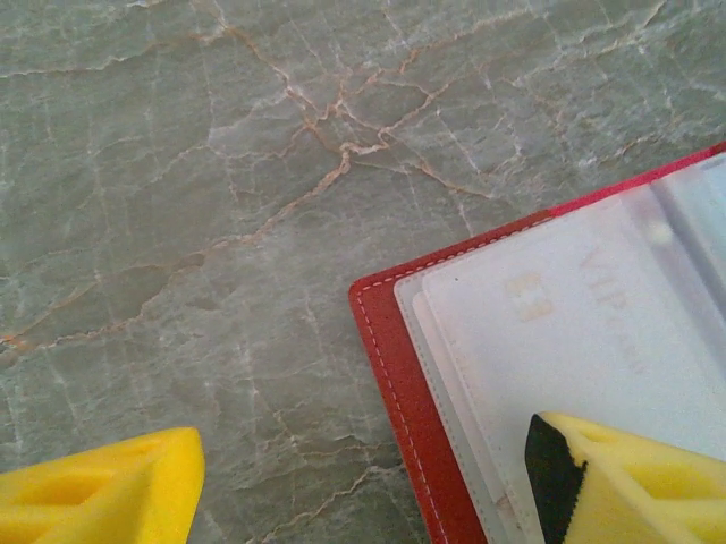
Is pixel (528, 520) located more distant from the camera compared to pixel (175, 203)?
no
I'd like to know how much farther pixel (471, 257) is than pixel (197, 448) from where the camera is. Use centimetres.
2.5 centimetres
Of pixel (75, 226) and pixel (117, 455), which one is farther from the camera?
pixel (75, 226)
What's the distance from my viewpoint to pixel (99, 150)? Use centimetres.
15.1 centimetres
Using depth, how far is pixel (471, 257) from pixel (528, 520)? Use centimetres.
6.5 centimetres
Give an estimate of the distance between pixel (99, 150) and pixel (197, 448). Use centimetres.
11.2 centimetres
